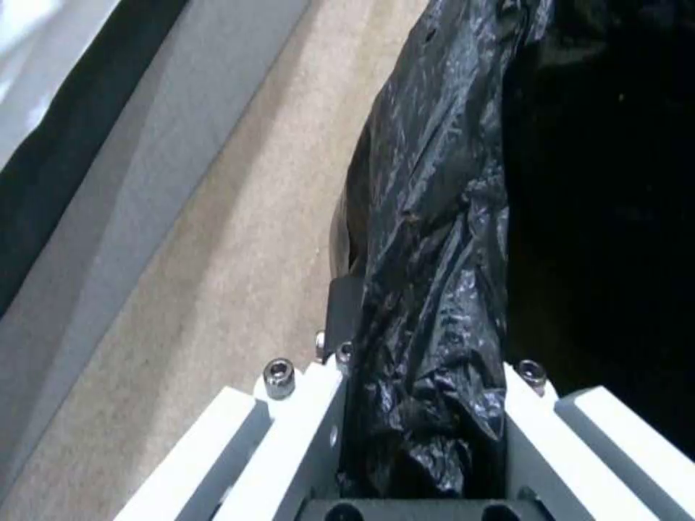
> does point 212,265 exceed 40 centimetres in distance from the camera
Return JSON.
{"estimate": true}
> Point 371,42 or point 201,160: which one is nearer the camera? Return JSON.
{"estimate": "point 201,160"}
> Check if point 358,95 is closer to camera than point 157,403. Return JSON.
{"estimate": false}
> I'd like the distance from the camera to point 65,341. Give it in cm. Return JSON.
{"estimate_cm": 43.9}
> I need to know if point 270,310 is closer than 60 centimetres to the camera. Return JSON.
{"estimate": true}
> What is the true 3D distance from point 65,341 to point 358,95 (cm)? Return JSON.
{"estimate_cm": 50.2}
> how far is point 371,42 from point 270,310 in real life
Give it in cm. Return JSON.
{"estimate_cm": 42.2}
